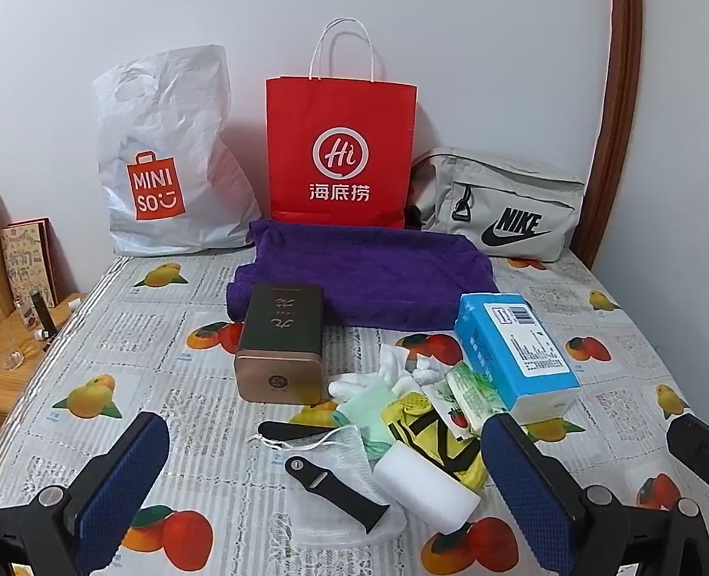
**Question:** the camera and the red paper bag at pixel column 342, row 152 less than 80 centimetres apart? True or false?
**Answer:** True.

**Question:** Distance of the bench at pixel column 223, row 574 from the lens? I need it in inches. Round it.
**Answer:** Around 8 inches.

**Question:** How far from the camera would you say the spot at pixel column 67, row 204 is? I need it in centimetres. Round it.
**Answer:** Around 63 centimetres.

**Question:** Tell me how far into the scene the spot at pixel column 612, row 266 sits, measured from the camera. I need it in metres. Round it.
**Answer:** Around 0.73 metres.

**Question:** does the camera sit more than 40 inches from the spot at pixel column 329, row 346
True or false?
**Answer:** False.

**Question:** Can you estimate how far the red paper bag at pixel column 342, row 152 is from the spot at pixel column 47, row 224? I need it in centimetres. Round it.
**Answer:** Around 70 centimetres.

